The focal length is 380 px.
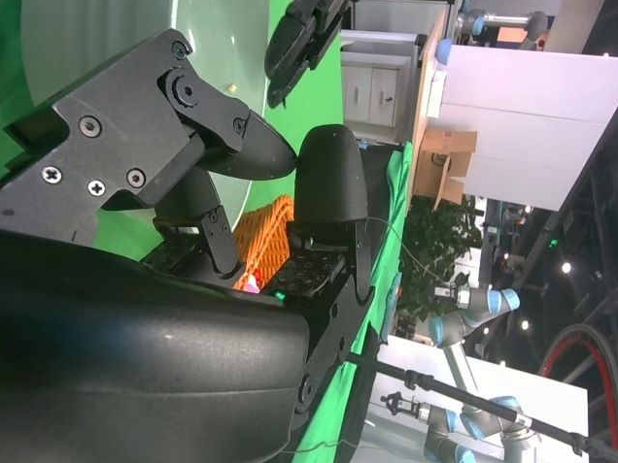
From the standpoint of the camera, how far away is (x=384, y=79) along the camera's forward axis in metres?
2.063

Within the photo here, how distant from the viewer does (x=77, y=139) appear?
0.275 feet

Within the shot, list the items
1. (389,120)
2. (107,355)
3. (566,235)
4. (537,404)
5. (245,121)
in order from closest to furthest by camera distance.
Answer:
(107,355) → (245,121) → (537,404) → (389,120) → (566,235)

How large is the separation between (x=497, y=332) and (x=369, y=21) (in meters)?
5.254

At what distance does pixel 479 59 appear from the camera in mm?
2069

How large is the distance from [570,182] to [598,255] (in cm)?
270.2

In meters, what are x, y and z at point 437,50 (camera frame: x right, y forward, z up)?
(0.693, 1.996, 0.973)

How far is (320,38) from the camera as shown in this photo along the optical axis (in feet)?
0.829

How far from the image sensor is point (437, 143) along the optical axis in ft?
7.602

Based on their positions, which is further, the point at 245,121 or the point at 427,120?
the point at 427,120

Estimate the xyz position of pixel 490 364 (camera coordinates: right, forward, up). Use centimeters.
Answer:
(93.5, 191.7, -68.7)

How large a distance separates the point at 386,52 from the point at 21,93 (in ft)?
6.936

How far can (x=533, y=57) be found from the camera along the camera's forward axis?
77.60 inches

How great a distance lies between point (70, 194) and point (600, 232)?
5490 millimetres

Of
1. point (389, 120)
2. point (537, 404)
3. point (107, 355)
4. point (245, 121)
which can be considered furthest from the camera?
point (389, 120)

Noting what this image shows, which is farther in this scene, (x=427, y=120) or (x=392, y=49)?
(x=427, y=120)

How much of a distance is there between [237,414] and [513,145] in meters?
2.689

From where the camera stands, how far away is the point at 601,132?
2128mm

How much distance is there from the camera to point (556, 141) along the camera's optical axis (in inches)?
88.61

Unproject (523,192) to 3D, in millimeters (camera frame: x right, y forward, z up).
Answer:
(1502, 2596, 273)

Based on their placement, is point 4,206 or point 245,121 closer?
point 4,206

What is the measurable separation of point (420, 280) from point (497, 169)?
2072mm

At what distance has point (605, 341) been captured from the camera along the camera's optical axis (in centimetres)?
398.2
